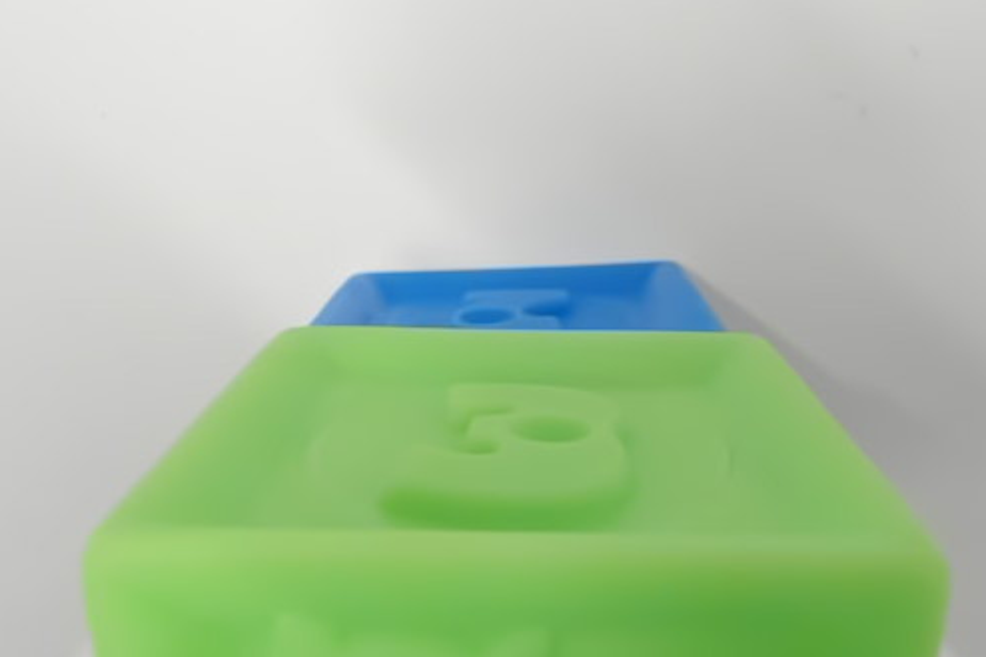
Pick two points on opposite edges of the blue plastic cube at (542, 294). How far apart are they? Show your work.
Physical size ~ 5.5 cm
Edge pixels: (336, 293), (701, 296)
Size in pixels = sqrt((701 - 336)**2 + (296 - 293)**2) = 365 px
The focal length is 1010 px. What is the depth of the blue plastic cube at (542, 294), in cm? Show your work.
Depth = focal length * physical size / size in pixels = 1010 * 5.5 / 365 = 15.2 cm
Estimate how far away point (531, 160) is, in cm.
15.8
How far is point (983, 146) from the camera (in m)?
0.158
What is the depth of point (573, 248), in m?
0.162
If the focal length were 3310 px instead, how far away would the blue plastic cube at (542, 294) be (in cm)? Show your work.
Depth = focal length * physical size / size in pixels = 3310 * 5.5 / 365 = 49.9 cm
